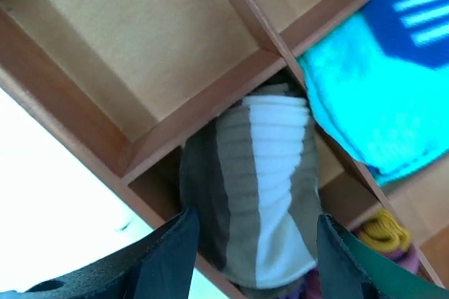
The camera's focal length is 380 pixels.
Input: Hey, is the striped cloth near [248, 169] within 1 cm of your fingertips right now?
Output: no
